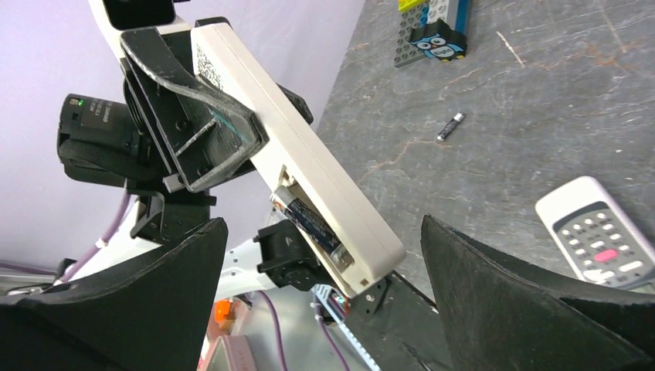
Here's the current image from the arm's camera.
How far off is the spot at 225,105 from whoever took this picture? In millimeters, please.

The spot at 225,105 is at a depth of 153mm.

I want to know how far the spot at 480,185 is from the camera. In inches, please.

From the lens, the spot at 480,185 is about 15.1in away.

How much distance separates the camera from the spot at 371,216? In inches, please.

The range from the camera to the spot at 371,216 is 5.2in.

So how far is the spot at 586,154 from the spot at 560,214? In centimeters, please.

Between the spot at 586,154 and the spot at 560,214, the distance is 6.3cm.

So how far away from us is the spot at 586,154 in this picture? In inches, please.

The spot at 586,154 has a depth from the camera of 12.0in.

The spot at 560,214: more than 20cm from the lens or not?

yes

